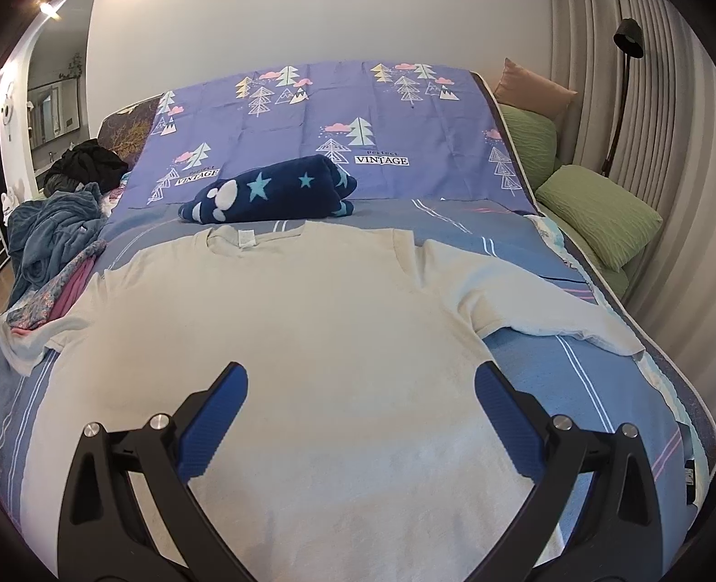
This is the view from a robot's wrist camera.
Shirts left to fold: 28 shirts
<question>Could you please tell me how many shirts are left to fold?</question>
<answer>There are 28 shirts left to fold.</answer>
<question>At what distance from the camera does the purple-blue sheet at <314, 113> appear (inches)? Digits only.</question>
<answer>33.1</answer>
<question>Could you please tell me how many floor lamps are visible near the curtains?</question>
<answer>One lamp</answer>
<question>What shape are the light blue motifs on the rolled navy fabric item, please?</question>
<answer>Several of the light blue motifs are star-shaped.</answer>
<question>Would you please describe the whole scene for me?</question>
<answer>A cream shirt is spread out on a blue bed, with two dark gripper fingers with blue pads reaching in from the bottom of the view. Behind the shirt are a rolled navy fabric item with stars and a purple sheet printed with trees. Clothes are piled on the left, while green and pinkish cushions, a black lamp and pale curtains are on the right.</answer>
